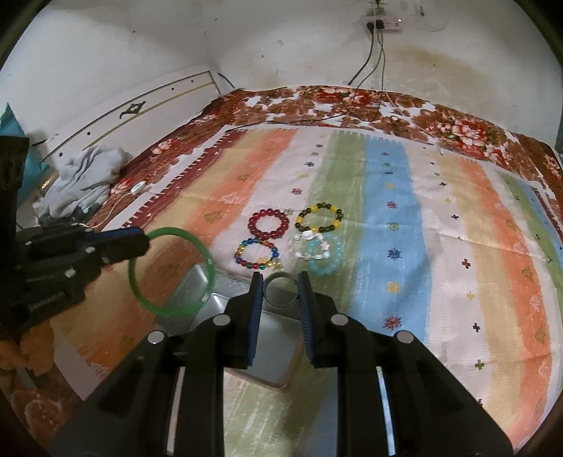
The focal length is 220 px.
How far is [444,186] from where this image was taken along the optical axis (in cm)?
40.2

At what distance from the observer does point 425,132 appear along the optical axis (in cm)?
63.0

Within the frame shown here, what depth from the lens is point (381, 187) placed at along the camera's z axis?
1.367 ft

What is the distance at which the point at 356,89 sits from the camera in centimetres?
84.7

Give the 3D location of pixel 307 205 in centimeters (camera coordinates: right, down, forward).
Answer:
(4.8, -4.1, 40.0)

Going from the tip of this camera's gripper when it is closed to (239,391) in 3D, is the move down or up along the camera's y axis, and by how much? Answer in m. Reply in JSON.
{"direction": "down", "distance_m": 0.143}

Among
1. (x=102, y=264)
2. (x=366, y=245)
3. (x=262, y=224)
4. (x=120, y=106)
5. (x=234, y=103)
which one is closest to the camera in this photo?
(x=102, y=264)

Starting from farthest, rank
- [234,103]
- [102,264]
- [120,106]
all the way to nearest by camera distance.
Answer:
[234,103] > [120,106] > [102,264]

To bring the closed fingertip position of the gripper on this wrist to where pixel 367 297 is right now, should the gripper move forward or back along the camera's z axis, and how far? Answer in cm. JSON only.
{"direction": "forward", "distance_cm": 12.6}

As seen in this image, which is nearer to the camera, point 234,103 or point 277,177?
point 277,177

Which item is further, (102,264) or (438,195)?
(438,195)

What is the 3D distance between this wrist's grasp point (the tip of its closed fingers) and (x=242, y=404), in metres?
0.165

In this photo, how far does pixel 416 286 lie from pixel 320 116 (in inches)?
27.97

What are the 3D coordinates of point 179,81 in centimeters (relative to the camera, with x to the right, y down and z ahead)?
(-53.5, -76.7, 85.3)

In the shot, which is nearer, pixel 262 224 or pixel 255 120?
pixel 262 224

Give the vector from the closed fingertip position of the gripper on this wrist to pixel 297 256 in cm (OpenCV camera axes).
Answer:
(2.2, 0.7, 18.8)

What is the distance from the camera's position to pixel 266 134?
67.5 centimetres

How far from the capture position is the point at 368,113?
2.441 feet

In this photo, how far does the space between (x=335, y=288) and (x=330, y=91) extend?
0.976 m

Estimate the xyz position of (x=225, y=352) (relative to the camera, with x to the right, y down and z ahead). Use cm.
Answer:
(-2.0, 4.4, 6.5)

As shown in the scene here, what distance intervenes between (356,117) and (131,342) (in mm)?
923

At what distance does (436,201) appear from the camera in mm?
369

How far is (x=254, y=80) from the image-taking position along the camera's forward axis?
103.1 centimetres

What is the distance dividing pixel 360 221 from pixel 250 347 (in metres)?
0.327

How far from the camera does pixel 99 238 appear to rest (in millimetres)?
110

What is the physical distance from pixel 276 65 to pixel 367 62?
19.04 inches

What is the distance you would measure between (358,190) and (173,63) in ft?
3.725
